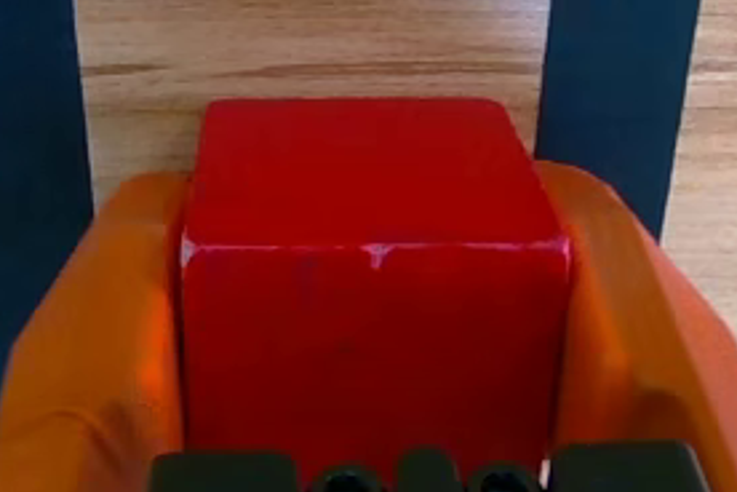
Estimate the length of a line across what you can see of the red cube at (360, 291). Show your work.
Real size ≈ 4.1 cm
Edges: (180, 291), (570, 291)
Apparent size = 570 - 180 = 390 px
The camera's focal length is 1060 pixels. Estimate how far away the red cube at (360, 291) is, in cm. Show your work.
Depth = focal length * real size / apparent size = 1060 * 4.1 / 390 = 11.1 cm
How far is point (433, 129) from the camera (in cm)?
13.3
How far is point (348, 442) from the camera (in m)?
0.120
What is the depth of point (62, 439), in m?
0.094
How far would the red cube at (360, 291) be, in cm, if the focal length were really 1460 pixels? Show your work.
Depth = focal length * real size / apparent size = 1460 * 4.1 / 390 = 15.3 cm
